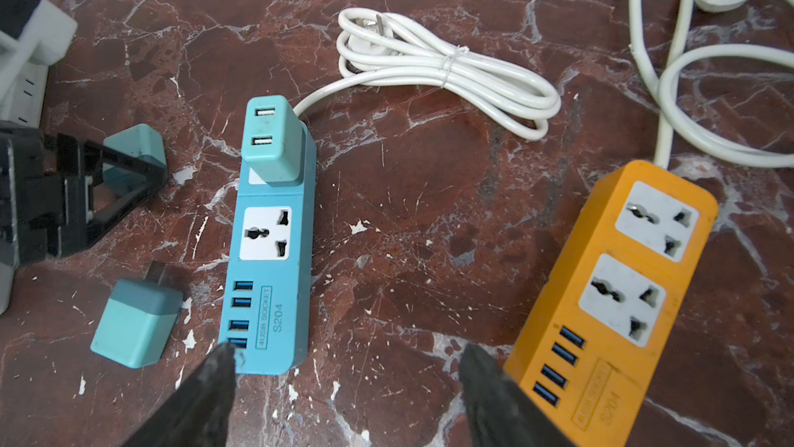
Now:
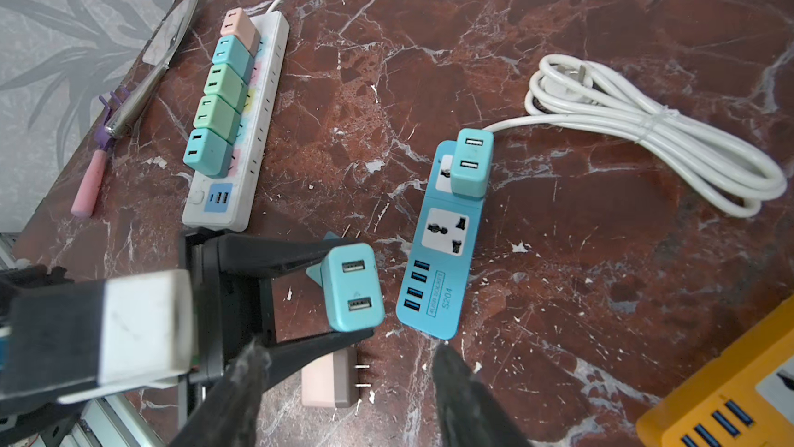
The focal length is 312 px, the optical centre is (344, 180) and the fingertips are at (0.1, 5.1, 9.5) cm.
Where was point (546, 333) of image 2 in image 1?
[399, 317]
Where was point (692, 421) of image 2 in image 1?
[539, 363]
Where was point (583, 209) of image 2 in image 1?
[411, 167]
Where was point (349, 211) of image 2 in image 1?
[157, 241]
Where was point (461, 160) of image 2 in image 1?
[252, 138]
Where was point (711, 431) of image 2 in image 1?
[555, 367]
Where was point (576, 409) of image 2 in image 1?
[441, 393]
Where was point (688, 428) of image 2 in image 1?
[537, 372]
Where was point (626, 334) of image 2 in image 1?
[471, 288]
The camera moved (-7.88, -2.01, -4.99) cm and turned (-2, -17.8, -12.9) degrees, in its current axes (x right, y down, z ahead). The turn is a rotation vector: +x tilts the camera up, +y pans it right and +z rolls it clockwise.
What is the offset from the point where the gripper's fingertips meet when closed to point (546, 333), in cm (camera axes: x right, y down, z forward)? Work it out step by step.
Match in image 1: (399, 317)
Lens distortion: small
With the camera's turn undone = (399, 317) rotated by (2, 17.8, 12.9) degrees = (470, 337)
Disparity in x = 470 - 546 = -76 px
Pixels from centre = 470 - 344 = 126 px
Depth = (focal length × move right - pixels from centre × move ahead) / disparity = (312 × (-7.88) - 126 × (-4.99)) / (-76) = (-2458.56 - (-628.74)) / (-76) = -1829.82 / (-76) = 24.1 cm
Right of the camera ≈ 15.7 cm
Down from the camera ≈ 11.1 cm
Offset = (right, down, depth) - fingertips = (15.7, 11.1, 24.1) - (0.1, 5.1, 9.5) = (15.6, 6.0, 14.6) cm
Between the fingers? no
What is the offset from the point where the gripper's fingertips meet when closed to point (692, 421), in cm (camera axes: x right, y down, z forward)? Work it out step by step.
Match in image 1: (539, 363)
Lens distortion: small
With the camera's turn undone = (539, 363) rotated by (2, 17.8, 12.9) degrees = (639, 456)
Disparity in x = 639 - 692 = -53 px
Pixels from centre = 639 - 344 = 295 px
Depth = (focal length × move right - pixels from centre × move ahead) / disparity = (312 × (-7.88) - 295 × (-4.99)) / (-53) = (-2458.56 - (-1472.05)) / (-53) = -986.51 / (-53) = 18.6 cm
Right of the camera ≈ 20.9 cm
Down from the camera ≈ 13.4 cm
Offset = (right, down, depth) - fingertips = (20.9, 13.4, 18.6) - (0.1, 5.1, 9.5) = (20.8, 8.3, 9.1) cm
Between the fingers? no
